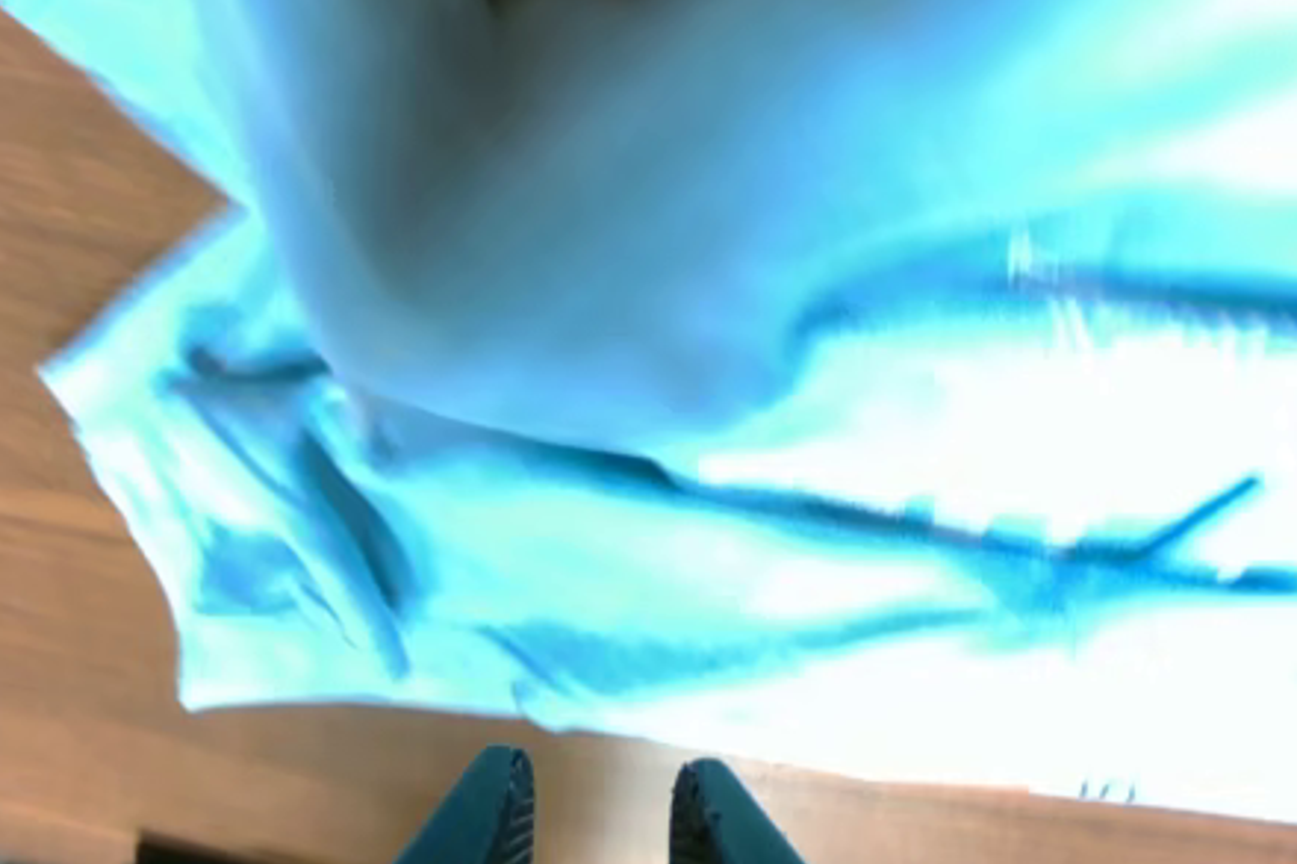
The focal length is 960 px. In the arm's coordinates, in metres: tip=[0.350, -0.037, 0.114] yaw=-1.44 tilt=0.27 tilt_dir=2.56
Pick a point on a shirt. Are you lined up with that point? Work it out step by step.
Shirt: pixel (991, 429)
Spot straight below the gripper: (709, 290)
Error right in the picture ≈ 0.058 m
Error up in the picture ≈ -0.028 m
Picture right, in the arm's axes = (cos(yaw), sin(yaw)) = (cos(-1.44), sin(-1.44)) = (0.130, -0.991)
Picture up, in the arm's axes = (-sin(yaw), cos(yaw)) = (0.991, 0.130)
Move = error right · picture right + error up · picture up = 0.058 · (0.130, -0.991) + (-0.028) · (0.991, 0.130) = (-0.020, -0.061) m
New position = tip + move = (0.350, -0.037) + (-0.020, -0.061) = (0.330, -0.098) m
Length of the move = √((-0.020)² + (-0.061)²) = 0.064 m
Lined up (within 0.02 m)? 0.064 ≥ 0.02, so no
